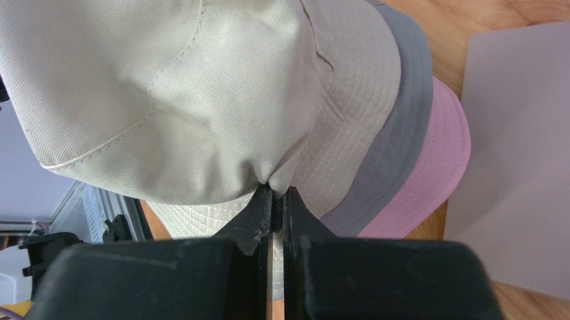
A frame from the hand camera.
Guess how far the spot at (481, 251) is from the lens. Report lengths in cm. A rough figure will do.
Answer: approximately 24 centimetres
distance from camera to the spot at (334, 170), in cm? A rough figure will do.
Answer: approximately 16 centimetres
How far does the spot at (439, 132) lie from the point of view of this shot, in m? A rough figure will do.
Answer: approximately 0.20 metres
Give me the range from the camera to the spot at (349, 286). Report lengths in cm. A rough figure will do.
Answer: approximately 3 centimetres
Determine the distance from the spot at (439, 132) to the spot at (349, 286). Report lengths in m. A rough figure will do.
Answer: approximately 0.20 metres
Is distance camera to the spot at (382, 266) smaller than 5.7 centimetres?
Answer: yes
